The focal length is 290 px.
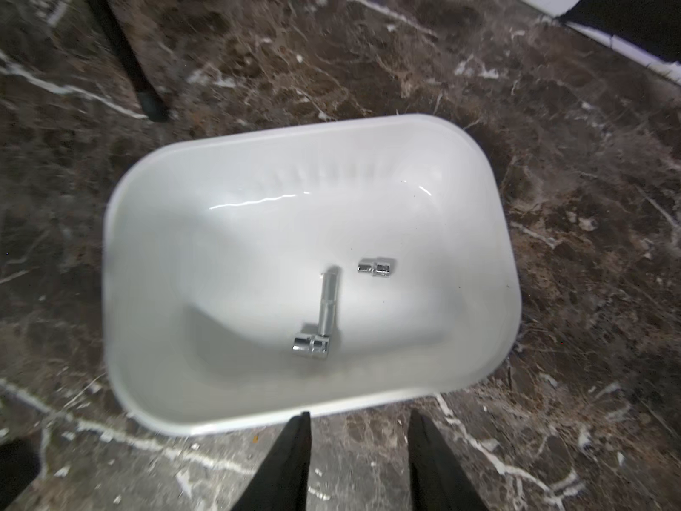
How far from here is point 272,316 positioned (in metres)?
0.230

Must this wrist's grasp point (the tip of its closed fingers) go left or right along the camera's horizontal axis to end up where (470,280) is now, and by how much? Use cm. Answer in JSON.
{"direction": "right", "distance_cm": 9.2}

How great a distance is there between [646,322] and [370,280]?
23.4 centimetres

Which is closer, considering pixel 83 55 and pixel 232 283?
pixel 232 283

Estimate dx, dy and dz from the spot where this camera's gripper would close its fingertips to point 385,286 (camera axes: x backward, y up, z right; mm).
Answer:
(-137, 29, 31)

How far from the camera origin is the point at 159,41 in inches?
11.22

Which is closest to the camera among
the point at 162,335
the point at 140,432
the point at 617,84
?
the point at 162,335

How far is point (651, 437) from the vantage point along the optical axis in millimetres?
208

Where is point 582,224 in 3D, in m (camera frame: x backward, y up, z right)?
(-0.241, 0.025, 0.214)

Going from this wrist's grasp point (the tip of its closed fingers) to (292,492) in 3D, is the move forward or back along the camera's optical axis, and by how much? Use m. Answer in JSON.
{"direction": "back", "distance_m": 0.023}

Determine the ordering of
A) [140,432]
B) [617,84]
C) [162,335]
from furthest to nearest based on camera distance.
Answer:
[617,84], [140,432], [162,335]

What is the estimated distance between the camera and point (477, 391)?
0.219 m

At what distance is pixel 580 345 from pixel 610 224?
0.344 ft

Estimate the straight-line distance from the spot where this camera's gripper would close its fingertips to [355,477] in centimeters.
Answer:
15.5

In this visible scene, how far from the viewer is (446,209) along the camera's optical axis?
227 millimetres

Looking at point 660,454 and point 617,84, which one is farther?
point 617,84

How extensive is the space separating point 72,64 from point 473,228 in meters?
0.380

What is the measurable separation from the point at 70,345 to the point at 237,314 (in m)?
0.132

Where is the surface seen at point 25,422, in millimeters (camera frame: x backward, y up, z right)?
(-226, -117, -236)

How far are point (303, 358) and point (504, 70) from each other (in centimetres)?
30.8

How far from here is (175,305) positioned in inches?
8.54

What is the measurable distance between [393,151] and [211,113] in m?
0.172

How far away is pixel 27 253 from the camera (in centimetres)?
25.0

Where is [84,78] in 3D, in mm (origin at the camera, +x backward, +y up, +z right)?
(-279, 151, -234)

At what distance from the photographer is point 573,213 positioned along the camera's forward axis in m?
0.243

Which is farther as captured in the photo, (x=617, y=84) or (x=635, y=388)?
(x=617, y=84)

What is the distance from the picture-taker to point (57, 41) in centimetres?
28.8
